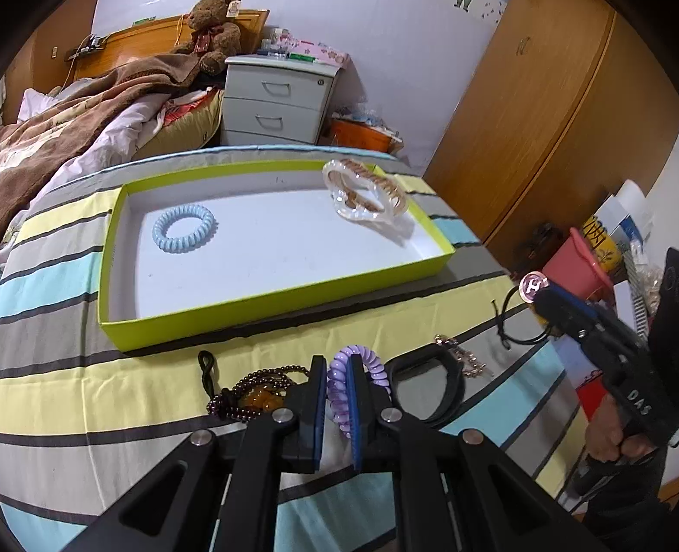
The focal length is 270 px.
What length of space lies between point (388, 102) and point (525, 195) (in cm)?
89.2

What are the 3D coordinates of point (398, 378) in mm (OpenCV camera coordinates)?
(40, 69, 168)

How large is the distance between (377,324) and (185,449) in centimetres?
15.7

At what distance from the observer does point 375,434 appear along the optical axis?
0.071m

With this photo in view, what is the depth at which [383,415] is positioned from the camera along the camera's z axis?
2.96 inches

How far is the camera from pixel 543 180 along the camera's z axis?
1.813 ft

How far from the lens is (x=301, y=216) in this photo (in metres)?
0.244

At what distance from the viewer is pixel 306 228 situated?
0.773ft

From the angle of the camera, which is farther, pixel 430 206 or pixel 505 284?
pixel 430 206

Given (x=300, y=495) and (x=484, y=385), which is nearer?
(x=300, y=495)

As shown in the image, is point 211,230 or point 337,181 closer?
point 211,230

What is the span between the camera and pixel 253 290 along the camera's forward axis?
0.583ft

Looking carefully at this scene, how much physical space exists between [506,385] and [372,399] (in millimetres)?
180

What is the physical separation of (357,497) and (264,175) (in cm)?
27.5

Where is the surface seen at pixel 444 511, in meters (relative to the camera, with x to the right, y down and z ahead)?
(0.024, 0.051, 0.037)

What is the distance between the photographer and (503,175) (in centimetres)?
68.0

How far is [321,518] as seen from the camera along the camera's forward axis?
0.097 m

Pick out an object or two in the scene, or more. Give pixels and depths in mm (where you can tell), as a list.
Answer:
- purple coil hair tie (337, 386)
- dark bead bracelet (252, 394)
- small black tie (205, 365)
- pink round charm (533, 285): 134 mm
- black band (430, 386)
- lime-green tray (270, 308): 158 mm
